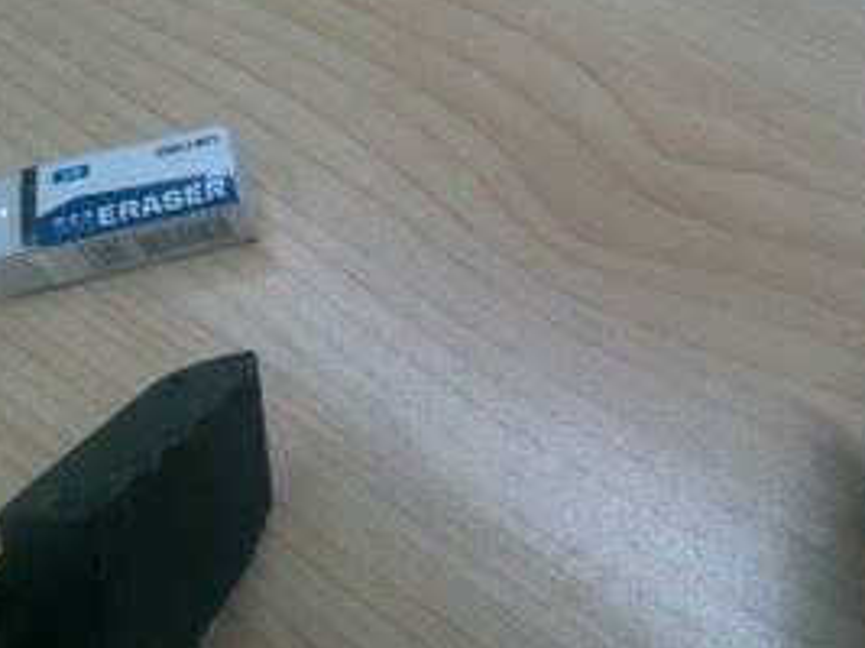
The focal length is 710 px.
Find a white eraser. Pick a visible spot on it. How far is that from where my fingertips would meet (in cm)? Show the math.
Where the fingertips would meet: pixel (566, 387), depth ≈ 11.2 cm
White eraser: pixel (105, 212), depth ≈ 11.1 cm
Ahead = object depth - fingertip depth = 11.1 - 11.2 = -0.1 cm
Right of the fingertips ≈ -7.3 cm
Down from the fingertips ≈ -2.8 cm
Distance = √(ahead² + right² + down²) = √((-0.1)² + (-7.3)² + (-2.8)²) = 7.8 cm
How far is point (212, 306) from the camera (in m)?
0.116
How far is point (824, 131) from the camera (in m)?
0.134
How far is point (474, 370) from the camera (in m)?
0.110
